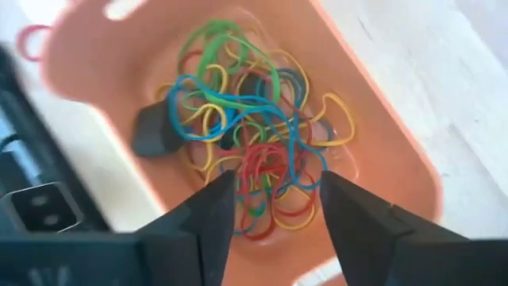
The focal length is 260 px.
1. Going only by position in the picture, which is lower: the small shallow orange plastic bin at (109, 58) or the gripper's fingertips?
the gripper's fingertips
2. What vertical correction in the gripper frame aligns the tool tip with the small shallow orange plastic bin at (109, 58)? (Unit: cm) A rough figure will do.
up: 5 centimetres
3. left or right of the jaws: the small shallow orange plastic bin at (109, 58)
left
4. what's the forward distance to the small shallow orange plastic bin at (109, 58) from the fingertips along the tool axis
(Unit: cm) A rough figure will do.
8 centimetres
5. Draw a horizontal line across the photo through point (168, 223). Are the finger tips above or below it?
above
